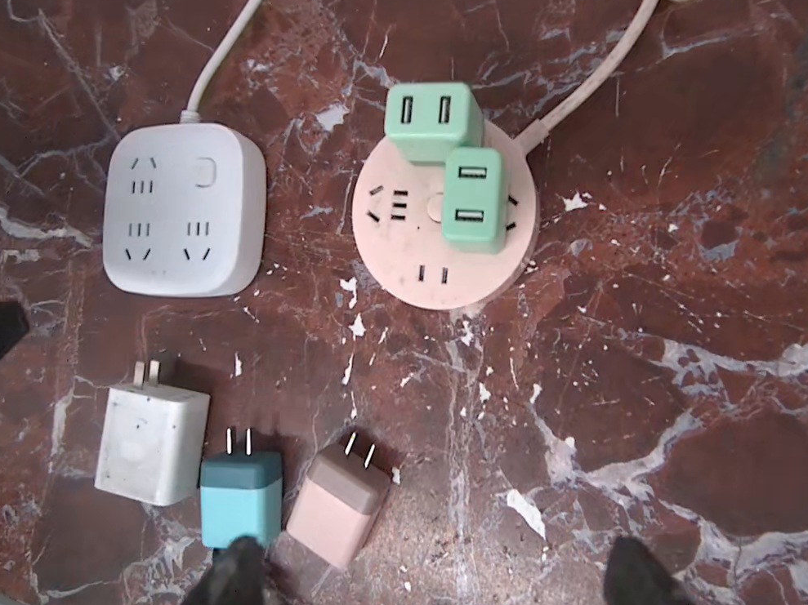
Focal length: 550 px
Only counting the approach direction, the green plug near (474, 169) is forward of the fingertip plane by 17 centimeters.
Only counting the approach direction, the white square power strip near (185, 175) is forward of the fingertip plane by 26 centimeters.
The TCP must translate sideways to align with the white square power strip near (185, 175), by 14 centimeters to the left.
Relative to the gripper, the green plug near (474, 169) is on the right.
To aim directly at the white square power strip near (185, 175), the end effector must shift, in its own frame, down.
